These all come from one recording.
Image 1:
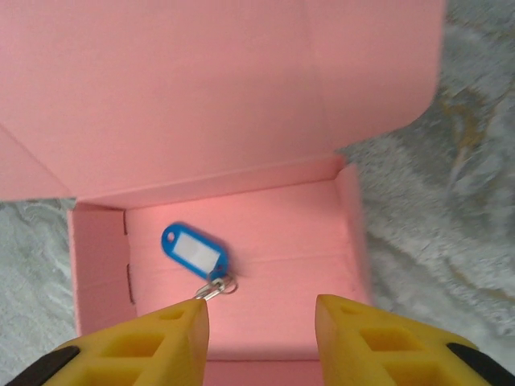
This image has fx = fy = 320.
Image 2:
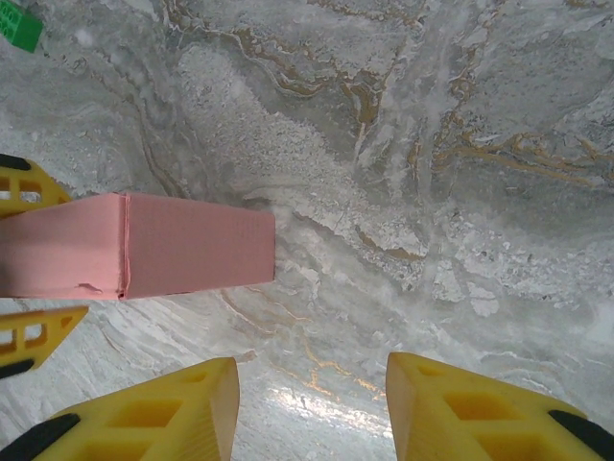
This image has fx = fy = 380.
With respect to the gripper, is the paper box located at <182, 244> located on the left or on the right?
left
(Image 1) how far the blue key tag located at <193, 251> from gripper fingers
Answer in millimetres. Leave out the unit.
106
